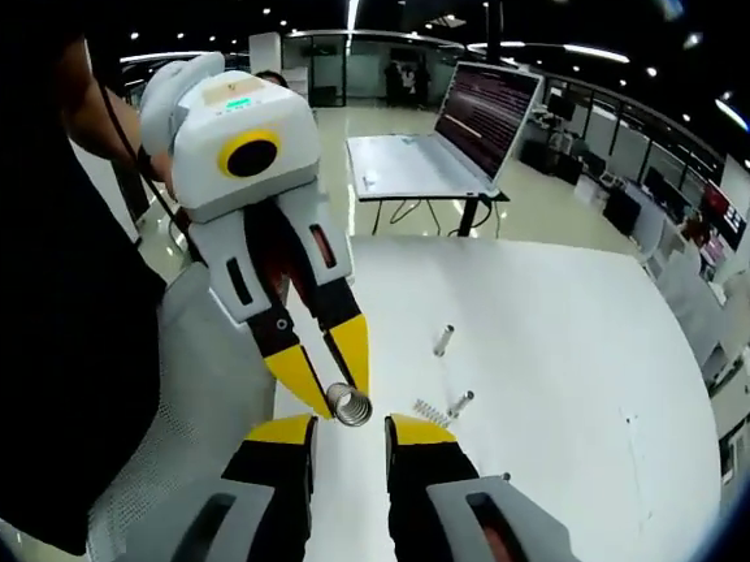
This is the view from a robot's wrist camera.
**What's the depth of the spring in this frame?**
13.5 cm

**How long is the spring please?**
2.7 cm

